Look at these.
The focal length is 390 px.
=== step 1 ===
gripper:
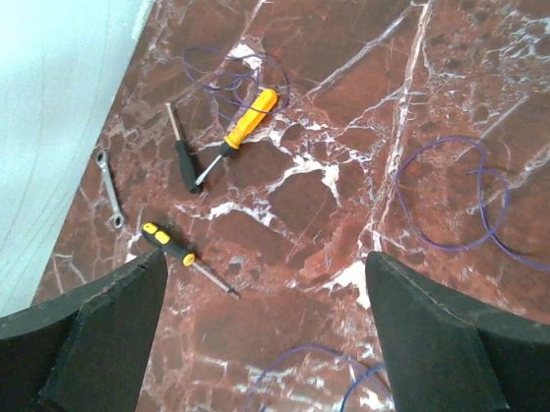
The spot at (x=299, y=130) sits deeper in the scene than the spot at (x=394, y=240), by 0.073 meters.
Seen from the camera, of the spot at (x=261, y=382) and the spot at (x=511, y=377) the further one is the spot at (x=261, y=382).
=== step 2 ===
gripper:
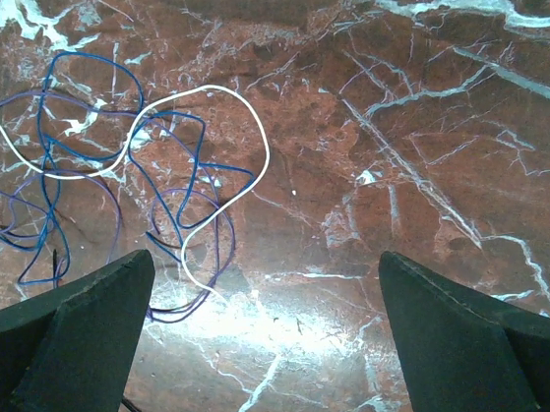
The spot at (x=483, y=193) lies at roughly 0.259 meters from the camera.
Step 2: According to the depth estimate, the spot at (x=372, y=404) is 0.296 meters from the camera.
